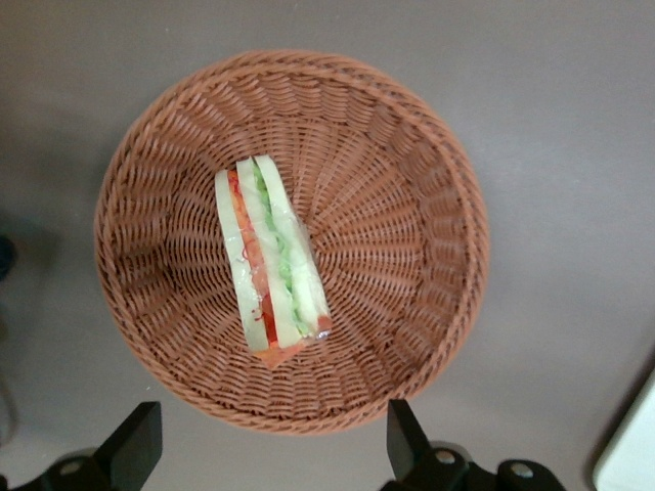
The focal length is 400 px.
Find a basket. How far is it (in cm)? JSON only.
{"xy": [410, 154], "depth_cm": 29.9}
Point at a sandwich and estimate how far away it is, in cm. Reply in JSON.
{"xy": [272, 266], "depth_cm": 25.4}
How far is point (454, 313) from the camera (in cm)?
30.0
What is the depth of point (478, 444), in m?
0.39
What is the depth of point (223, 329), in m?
0.35
